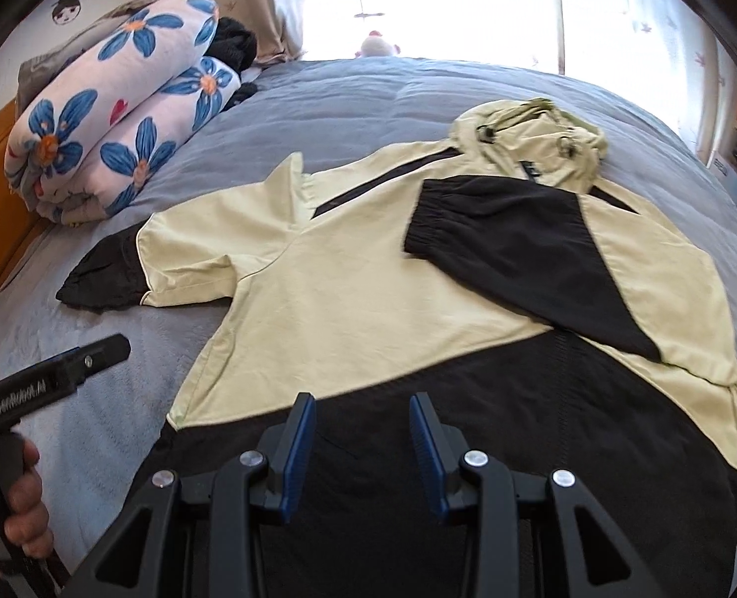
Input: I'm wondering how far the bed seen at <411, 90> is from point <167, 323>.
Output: 63.2 centimetres
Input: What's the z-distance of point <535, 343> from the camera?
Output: 19.3 centimetres
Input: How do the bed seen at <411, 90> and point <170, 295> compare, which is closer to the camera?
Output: point <170, 295>
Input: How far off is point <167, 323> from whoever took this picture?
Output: 24.1 centimetres
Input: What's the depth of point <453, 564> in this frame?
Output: 10.7 centimetres
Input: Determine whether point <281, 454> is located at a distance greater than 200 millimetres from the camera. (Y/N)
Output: N
